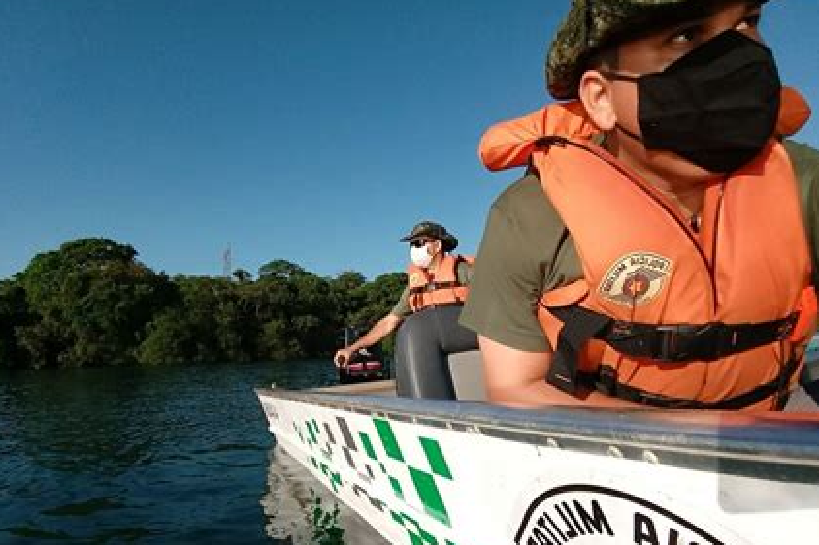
What does the life vest strap at (655, 340) measure across?
=> 4 cm
Please tell me the depth of the life vest strap at (655, 340) as seen from the camera.
A. 325 cm B. 166 cm C. 85 cm
=> C
will need to grip the orange life vest at (668, 272), how wide is it
A. 45 cm B. 23 cm C. 88 cm D. 174 cm
=> A
